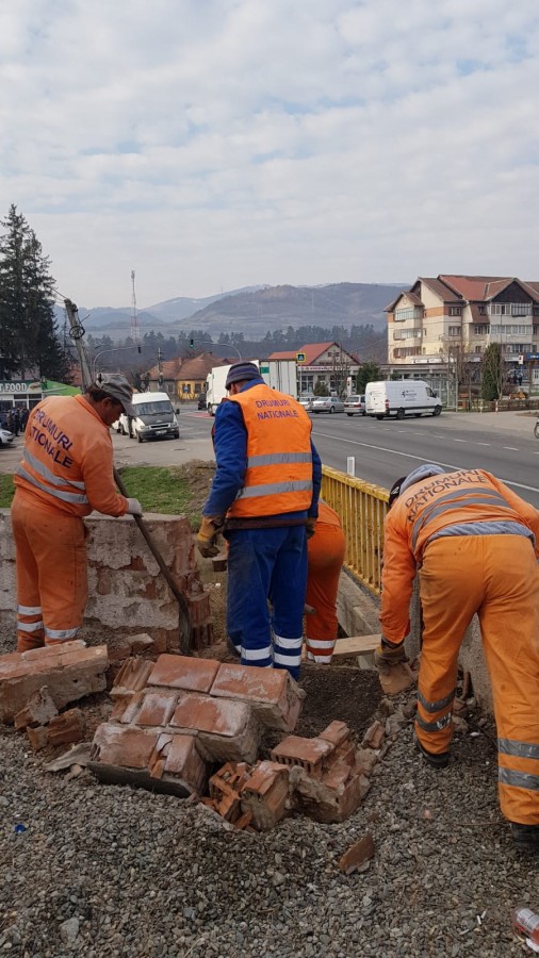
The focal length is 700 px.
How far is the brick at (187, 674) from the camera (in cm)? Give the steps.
Edge pixels: (152, 669), (215, 678)
Physical size: about 29.6 cm
Size in the image = sqrt((215 - 152)^2 + (678 - 669)^2) = 64 px
Distance from the camera = focal length * physical size / size in the image = 700 * 29.6 / 64 = 323.8 cm
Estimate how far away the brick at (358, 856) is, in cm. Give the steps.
Edge pixels: (372, 836), (342, 873)
Physical size: about 17.0 cm
Size in the image = sqrt((372 - 342)^2 + (873 - 836)^2) = 48 px
Distance from the camera = focal length * physical size / size in the image = 700 * 17.0 / 48 = 247.9 cm
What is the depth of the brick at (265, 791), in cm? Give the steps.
Edge pixels: (265, 760), (265, 831)
Physical size: about 26.5 cm
Size in the image = 831 - 760 = 71 px
Distance from the camera = focal length * physical size / size in the image = 700 * 26.5 / 71 = 261.3 cm
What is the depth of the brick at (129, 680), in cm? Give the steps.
Edge pixels: (139, 656), (122, 697)
Physical size: about 21.2 cm
Size in the image = sqrt((139 - 122)^2 + (697 - 656)^2) = 44 px
Distance from the camera = focal length * physical size / size in the image = 700 * 21.2 / 44 = 337.3 cm
